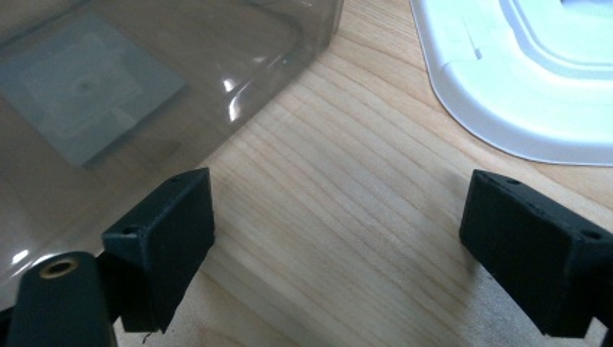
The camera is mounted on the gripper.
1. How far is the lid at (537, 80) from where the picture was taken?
Depth: 4.8 inches.
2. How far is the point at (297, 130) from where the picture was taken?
Depth: 4.7 inches.
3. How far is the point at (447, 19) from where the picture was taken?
Depth: 5.3 inches.
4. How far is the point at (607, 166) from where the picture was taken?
Depth: 4.4 inches.
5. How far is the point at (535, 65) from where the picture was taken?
Depth: 5.0 inches.
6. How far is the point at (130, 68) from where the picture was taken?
Depth: 5.3 inches.
